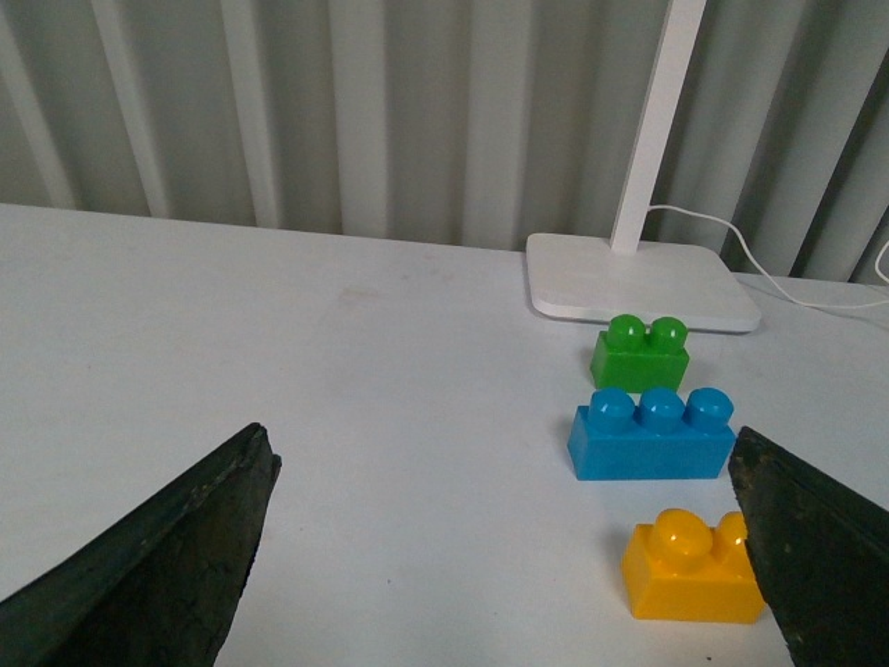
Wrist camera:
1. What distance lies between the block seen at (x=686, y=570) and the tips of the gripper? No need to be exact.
Around 0.20 metres to the block seen at (x=686, y=570).
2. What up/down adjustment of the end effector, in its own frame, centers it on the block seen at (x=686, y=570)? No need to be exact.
Move the gripper 0.15 metres down.
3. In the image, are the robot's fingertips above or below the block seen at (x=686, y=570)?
In the image, the robot's fingertips are above the block seen at (x=686, y=570).
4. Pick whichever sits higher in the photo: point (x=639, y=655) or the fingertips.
In the photo, the fingertips appear higher than point (x=639, y=655).
